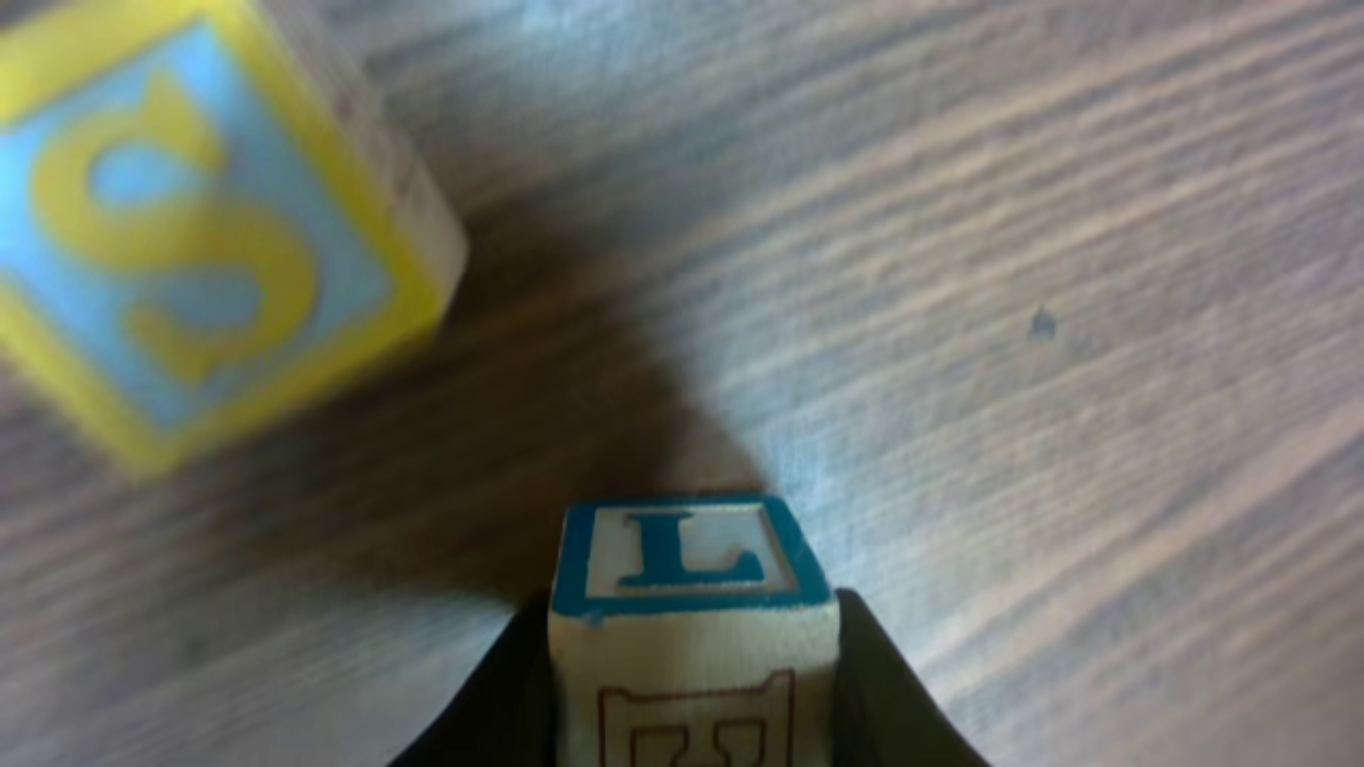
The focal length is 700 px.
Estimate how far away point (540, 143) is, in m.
0.08
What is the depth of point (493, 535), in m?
0.10
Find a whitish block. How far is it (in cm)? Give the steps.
Pixel: (693, 610)
Edges: (550, 631), (836, 631)
Span in the image = 836 - 550 = 286 px
Actual span ~ 3.0 cm
Distance = focal length * actual span / span in the image = 700 * 3.0 / 286 = 7.3 cm
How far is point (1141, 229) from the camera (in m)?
0.10
